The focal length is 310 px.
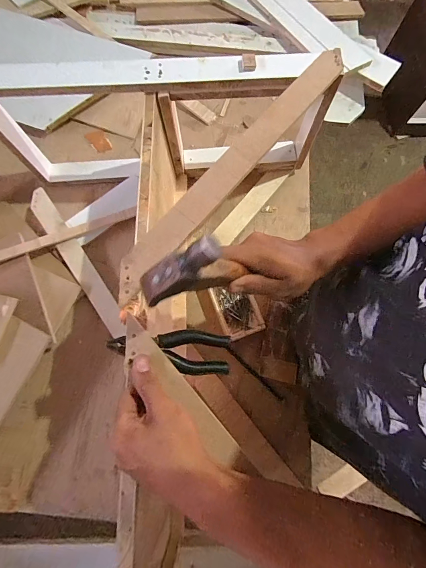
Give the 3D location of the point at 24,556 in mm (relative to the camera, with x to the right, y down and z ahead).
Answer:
(-291, 413, 553)

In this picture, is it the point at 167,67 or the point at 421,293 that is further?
the point at 167,67

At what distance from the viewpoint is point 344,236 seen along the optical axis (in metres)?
0.375

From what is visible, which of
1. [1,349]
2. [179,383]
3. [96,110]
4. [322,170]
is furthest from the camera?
[322,170]

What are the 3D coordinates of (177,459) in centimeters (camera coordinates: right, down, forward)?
(-2.9, 14.1, 28.3)

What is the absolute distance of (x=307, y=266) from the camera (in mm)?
361

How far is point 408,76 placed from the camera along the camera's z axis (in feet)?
4.087

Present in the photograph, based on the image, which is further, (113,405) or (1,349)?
(113,405)

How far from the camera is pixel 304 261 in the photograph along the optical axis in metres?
0.363

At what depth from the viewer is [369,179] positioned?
1448mm

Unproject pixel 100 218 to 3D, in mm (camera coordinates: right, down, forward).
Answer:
(-240, -144, 654)

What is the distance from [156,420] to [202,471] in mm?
56

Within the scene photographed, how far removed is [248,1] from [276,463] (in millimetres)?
1078

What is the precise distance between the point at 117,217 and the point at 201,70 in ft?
1.122

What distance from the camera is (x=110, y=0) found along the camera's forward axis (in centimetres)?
77.2

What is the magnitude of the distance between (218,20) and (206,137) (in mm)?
380

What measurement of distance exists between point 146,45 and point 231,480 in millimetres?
952

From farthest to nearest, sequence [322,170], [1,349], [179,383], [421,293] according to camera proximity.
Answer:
1. [322,170]
2. [1,349]
3. [179,383]
4. [421,293]

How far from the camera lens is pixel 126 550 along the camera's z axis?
35.8 cm

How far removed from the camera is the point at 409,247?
33.4cm

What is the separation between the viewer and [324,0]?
785 millimetres

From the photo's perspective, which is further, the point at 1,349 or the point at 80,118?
the point at 80,118

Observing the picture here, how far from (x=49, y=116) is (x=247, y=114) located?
0.477m
